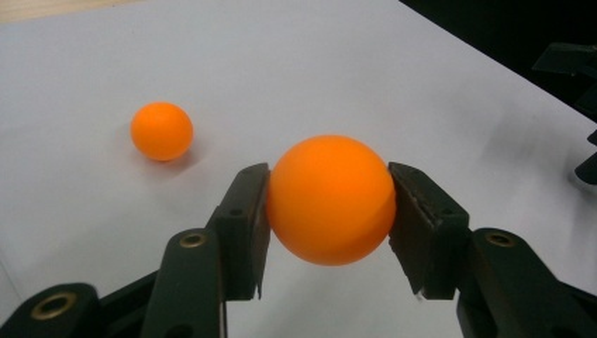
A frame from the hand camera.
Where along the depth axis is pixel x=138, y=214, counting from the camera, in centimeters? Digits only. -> 19.0
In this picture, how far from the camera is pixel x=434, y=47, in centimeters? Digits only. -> 43.6
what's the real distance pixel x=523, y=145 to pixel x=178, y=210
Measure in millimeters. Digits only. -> 368
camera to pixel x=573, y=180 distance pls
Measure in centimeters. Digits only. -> 32.7
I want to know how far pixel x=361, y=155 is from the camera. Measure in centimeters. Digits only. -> 7.6
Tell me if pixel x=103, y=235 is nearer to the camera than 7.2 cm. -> No
